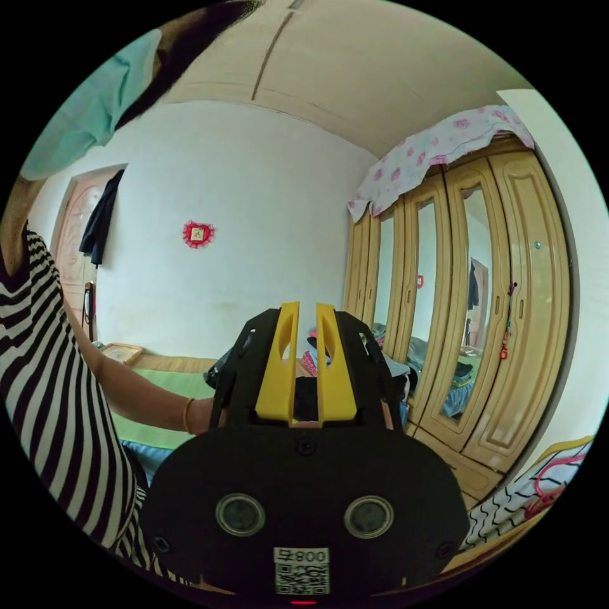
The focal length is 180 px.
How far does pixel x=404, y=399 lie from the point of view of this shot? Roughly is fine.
About 1.3 m.
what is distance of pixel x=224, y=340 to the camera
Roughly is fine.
About 2.0 m.
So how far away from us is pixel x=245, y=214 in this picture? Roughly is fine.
About 1.9 m.
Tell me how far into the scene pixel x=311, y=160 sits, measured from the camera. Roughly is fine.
About 2.0 m.
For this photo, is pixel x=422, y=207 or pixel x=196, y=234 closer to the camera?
Pixel x=422, y=207.
